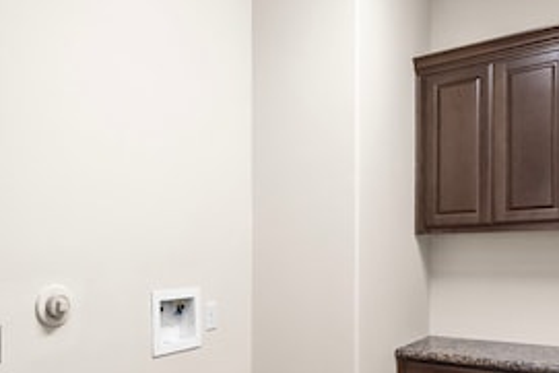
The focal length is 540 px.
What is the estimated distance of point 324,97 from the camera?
2.50 meters

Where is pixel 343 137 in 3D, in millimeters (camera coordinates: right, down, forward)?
(260, -190, 2426)

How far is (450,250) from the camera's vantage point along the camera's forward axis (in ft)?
10.5

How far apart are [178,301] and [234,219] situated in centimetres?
52

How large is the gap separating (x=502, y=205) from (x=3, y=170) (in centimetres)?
231

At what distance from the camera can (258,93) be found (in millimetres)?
2694

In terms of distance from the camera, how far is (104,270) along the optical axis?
1.80 m

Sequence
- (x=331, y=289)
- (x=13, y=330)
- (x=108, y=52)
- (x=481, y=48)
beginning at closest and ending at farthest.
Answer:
1. (x=13, y=330)
2. (x=108, y=52)
3. (x=331, y=289)
4. (x=481, y=48)

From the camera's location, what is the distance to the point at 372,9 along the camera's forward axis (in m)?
2.63

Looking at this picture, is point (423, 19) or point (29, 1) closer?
point (29, 1)

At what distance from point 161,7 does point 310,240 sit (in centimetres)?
113

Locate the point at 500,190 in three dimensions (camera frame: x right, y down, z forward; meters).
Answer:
(1.08, 0.05, 2.84)

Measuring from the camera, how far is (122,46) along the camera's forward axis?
6.50 ft

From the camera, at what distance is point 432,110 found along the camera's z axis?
3.07 m

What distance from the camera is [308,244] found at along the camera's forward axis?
96.6 inches

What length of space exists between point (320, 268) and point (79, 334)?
112cm

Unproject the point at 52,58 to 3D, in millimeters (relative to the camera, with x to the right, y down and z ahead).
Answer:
(-720, -388, 1718)

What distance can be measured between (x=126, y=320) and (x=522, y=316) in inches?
85.7

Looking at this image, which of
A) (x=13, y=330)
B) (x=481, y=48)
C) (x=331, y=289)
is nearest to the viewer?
(x=13, y=330)

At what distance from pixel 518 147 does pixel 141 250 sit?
1929mm

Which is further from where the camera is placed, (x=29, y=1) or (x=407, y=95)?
(x=407, y=95)

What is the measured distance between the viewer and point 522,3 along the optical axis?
325 cm
